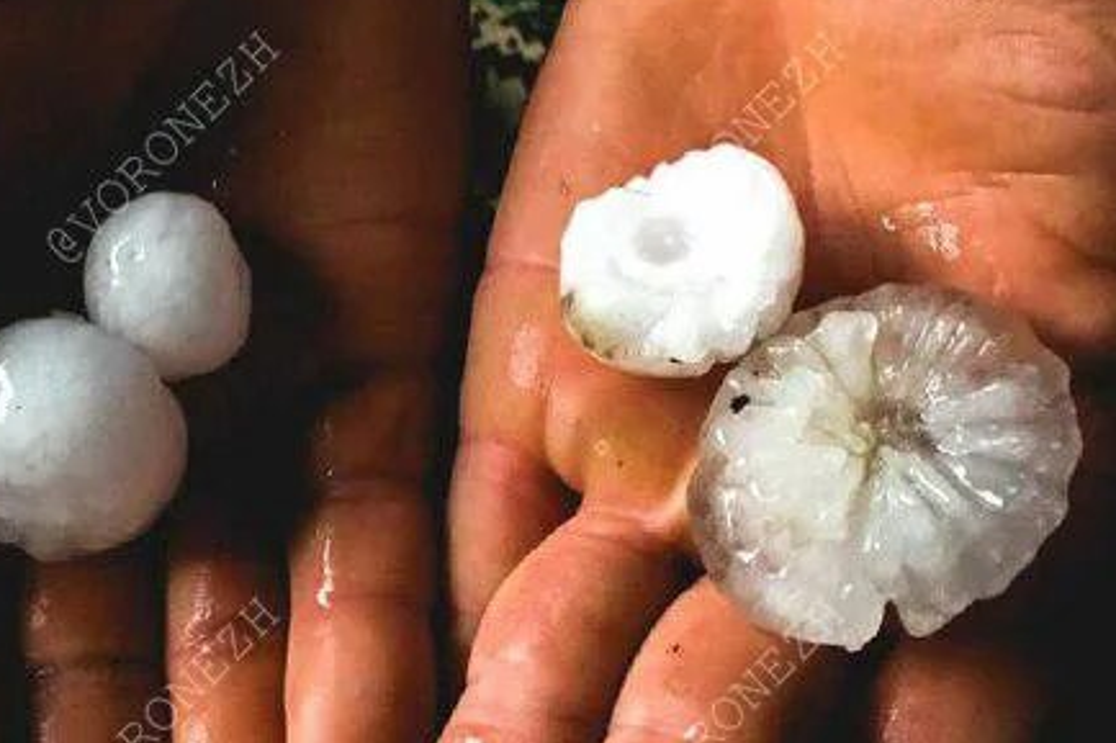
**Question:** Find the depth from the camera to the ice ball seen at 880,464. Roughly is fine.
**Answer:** About 29 centimetres

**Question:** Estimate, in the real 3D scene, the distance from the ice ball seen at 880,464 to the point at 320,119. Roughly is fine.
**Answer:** About 9 centimetres

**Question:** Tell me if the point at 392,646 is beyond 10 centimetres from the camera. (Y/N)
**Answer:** Y

